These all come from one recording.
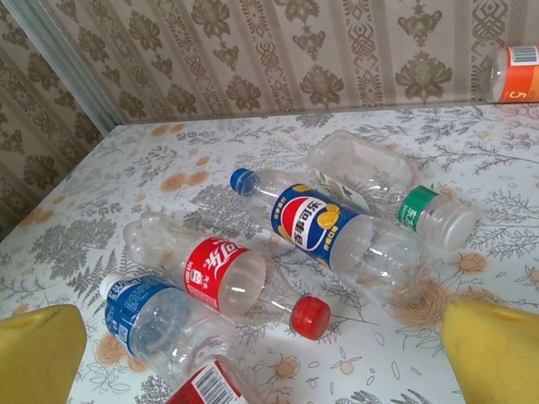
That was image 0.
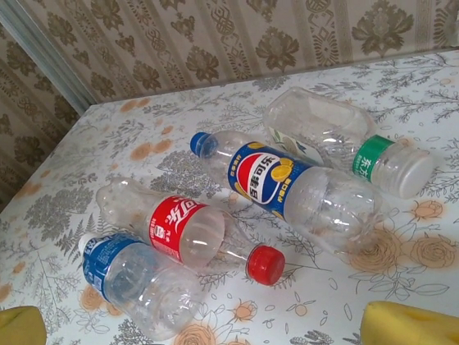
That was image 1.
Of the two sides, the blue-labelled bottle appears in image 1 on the left.
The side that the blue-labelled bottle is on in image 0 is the right.
